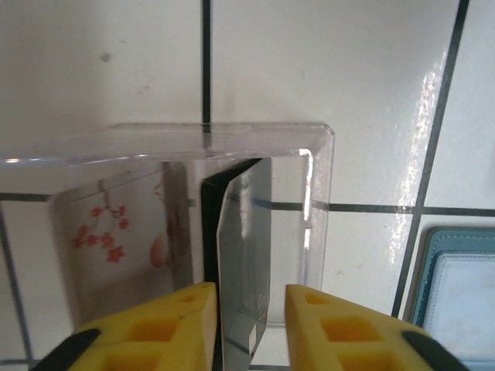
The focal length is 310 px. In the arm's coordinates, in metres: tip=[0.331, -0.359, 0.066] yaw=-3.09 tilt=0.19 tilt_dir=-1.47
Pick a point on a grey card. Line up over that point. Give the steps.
Grey card: pixel (244, 233)
Where the gripper would land: (250, 265)
Gap right in the image ~ -0.002 m
Gap up in the image ~ 0.014 m
Image right, in the arm's axes = (cos(yaw), sin(yaw)) = (cos(-3.09), sin(-3.09)) = (-0.999, -0.052)
Image up, in the arm's axes = (-sin(yaw), cos(yaw)) = (0.052, -0.999)
Move = gap right * image right + gap up * image up = -0.002 * (-0.999, -0.052) + 0.014 * (0.052, -0.999) = (0.003, -0.014) m
Goal = tip + move = (0.331, -0.359) + (0.003, -0.014) = (0.334, -0.373) m
Length of the move = sqrt(0.003**2 + (-0.014)**2) = 0.014 m
Lined up already (within 0.02 m)? 0.014 < 0.02, so yes
